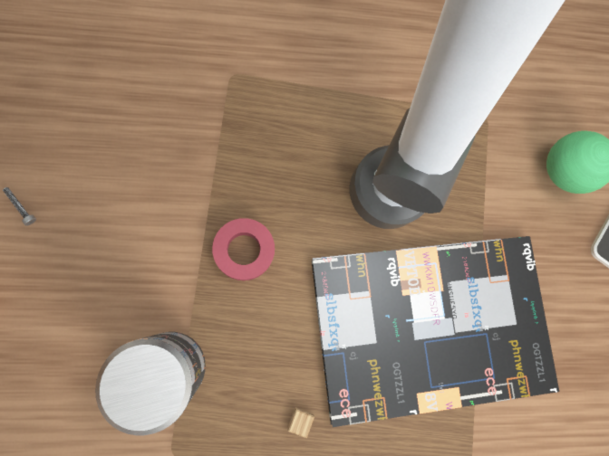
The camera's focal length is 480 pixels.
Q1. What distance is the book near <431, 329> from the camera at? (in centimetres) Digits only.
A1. 47.9

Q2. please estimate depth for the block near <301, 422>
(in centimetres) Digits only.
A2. 45.0

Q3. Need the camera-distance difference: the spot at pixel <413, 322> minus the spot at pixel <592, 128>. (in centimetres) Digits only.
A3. -7.7

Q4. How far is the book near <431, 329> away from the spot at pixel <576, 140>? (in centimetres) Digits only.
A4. 24.4

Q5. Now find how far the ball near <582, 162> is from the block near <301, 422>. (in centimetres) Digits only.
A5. 37.8

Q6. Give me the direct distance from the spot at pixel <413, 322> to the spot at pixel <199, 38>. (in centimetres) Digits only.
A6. 37.5

